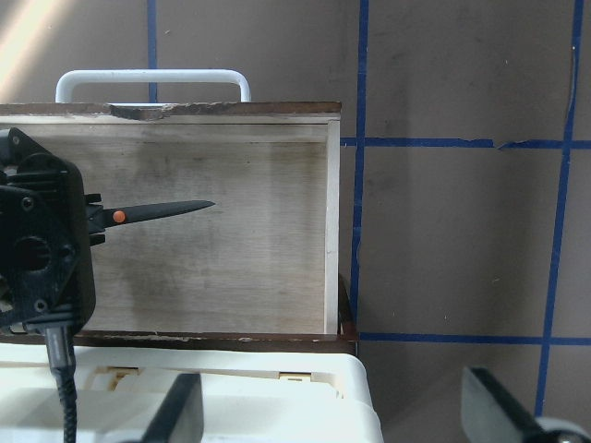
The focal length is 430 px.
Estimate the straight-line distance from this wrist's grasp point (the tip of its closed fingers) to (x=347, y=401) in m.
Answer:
0.10

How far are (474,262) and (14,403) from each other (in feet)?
1.50

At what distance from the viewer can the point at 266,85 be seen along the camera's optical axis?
0.49 m

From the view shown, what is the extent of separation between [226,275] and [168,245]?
2.35 inches

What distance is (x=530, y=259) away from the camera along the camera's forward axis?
502mm

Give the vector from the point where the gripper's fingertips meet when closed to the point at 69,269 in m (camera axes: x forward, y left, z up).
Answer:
(0.045, 0.121, 0.035)

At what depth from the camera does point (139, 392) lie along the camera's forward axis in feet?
0.86

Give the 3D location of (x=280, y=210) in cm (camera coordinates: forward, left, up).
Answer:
(38.6, 1.5, 1.1)

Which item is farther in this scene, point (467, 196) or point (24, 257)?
point (467, 196)

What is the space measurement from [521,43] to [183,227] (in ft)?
1.35

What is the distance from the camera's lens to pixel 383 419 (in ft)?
1.77

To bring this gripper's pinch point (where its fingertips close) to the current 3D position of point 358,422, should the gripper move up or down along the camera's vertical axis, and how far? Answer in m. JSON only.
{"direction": "down", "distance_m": 0.051}

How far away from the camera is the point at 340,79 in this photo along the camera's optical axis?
483 millimetres

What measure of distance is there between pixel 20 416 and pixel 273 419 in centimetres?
14.4

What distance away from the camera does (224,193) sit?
15.33 inches

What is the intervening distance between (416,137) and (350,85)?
0.10 meters

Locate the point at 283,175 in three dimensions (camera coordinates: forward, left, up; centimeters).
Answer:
(38.4, 1.3, 4.2)

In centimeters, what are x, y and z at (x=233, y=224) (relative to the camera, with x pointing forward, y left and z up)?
(39.0, 5.8, -0.1)

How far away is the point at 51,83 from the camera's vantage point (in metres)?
0.50

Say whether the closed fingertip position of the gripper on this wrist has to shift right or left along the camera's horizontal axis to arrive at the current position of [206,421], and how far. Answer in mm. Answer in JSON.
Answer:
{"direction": "left", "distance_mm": 63}

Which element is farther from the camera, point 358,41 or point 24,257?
point 358,41

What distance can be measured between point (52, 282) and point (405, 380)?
0.44 m

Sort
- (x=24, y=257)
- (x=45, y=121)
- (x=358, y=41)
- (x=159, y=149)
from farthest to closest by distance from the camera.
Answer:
1. (x=358, y=41)
2. (x=159, y=149)
3. (x=45, y=121)
4. (x=24, y=257)

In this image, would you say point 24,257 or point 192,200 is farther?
point 192,200

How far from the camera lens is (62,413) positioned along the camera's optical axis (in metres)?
0.24

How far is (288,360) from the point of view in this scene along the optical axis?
0.973ft

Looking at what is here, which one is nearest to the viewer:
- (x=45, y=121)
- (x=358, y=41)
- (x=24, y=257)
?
(x=24, y=257)
